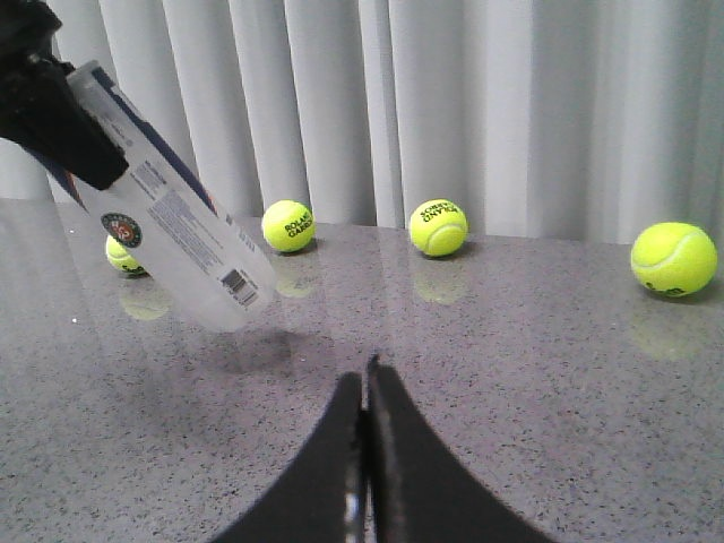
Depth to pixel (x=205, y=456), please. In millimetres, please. 368mm.
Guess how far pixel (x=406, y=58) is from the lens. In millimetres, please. 681mm.
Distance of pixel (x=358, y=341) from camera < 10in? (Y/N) N.
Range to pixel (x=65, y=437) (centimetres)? 40.5cm.
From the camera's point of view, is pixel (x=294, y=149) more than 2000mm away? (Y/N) N.
